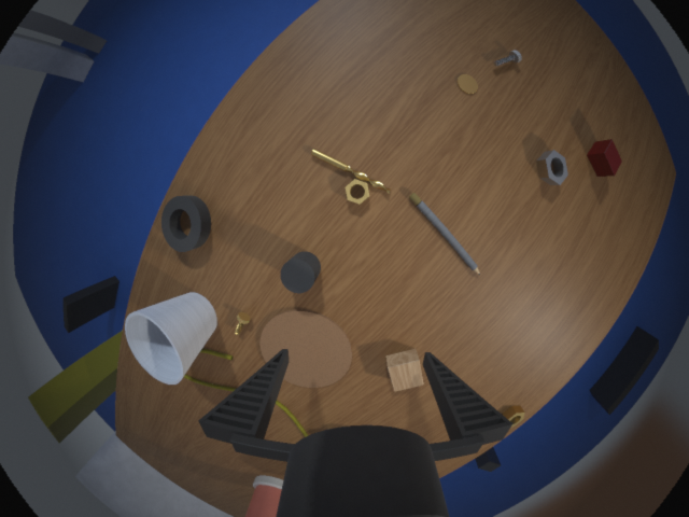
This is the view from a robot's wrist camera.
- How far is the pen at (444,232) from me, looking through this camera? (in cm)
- 21 centimeters.
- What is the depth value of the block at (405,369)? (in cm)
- Roughly 23 centimeters from the viewpoint.
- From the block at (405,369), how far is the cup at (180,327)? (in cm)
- 22 centimeters or so.
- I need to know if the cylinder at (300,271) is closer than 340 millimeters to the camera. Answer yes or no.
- Yes
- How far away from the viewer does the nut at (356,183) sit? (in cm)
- Around 21 centimeters.
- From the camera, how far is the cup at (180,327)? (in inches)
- Around 7 inches.
